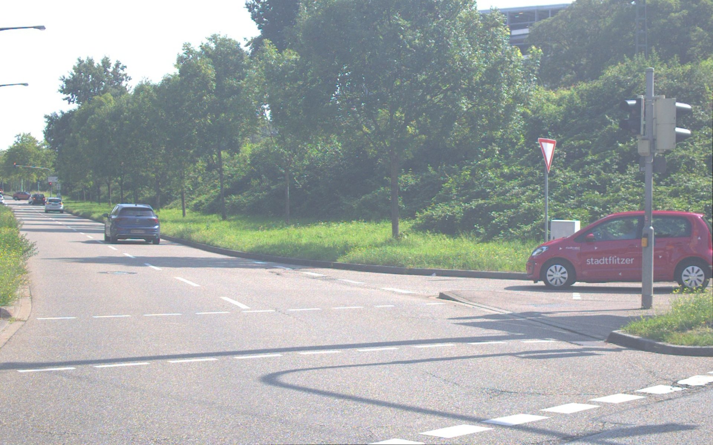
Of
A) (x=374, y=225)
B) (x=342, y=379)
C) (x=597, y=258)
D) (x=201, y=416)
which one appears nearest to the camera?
(x=201, y=416)

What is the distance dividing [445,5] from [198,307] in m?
17.7

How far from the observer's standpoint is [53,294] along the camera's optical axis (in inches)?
790

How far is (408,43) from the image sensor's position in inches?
1308

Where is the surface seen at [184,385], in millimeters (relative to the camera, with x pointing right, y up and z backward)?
(-1427, -1402, -10672)

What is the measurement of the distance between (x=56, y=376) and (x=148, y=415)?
7.61ft

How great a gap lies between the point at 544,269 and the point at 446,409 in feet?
47.3

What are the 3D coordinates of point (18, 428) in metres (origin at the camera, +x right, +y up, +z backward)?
(-2.27, -1.41, -8.57)

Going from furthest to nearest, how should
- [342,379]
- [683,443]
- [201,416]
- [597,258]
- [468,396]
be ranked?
[597,258]
[342,379]
[468,396]
[201,416]
[683,443]

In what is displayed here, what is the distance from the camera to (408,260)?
97.7 feet

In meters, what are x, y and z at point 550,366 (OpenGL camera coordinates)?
(1.89, -1.42, -12.22)

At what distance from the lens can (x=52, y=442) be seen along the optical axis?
26.9 ft

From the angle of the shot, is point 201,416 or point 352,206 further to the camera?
point 352,206

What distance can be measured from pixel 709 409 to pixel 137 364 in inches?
212

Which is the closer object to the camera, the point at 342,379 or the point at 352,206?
the point at 342,379

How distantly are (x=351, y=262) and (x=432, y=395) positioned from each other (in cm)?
2118

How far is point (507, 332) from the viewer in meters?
15.6

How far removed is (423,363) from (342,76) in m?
24.6

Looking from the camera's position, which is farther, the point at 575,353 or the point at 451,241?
the point at 451,241

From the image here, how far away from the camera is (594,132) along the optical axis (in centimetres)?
3890

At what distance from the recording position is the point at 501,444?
8082 millimetres

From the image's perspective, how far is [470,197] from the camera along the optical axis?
39365 millimetres

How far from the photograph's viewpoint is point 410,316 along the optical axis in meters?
17.4
